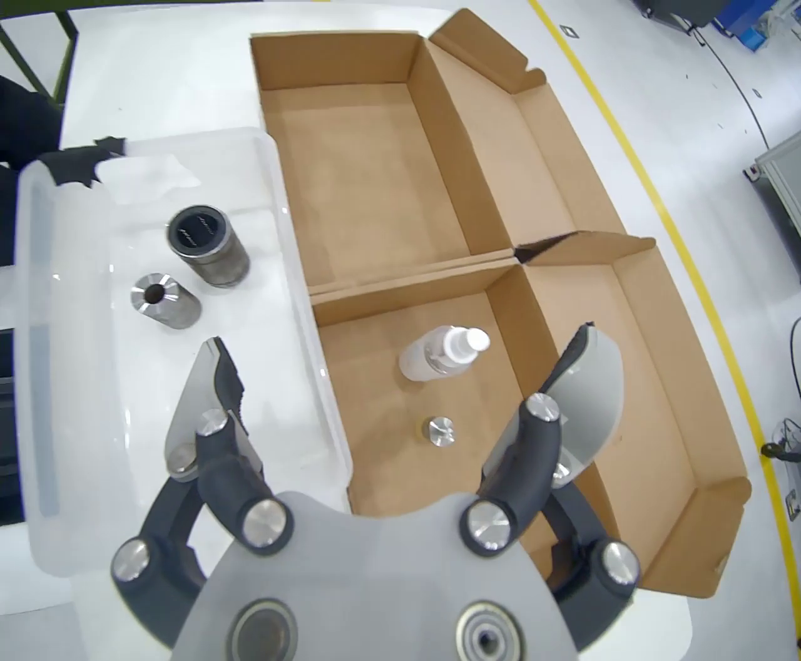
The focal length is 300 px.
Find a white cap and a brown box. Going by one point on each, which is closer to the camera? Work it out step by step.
White cap: pixel (463, 347), depth ≈ 19.4 cm
Brown box: pixel (435, 164), depth ≈ 38.6 cm
Compare the depths: 19.4 < 38.6
Closer to the camera: white cap
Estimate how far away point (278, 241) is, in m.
0.323
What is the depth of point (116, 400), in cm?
25.7
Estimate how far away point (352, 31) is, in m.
0.334
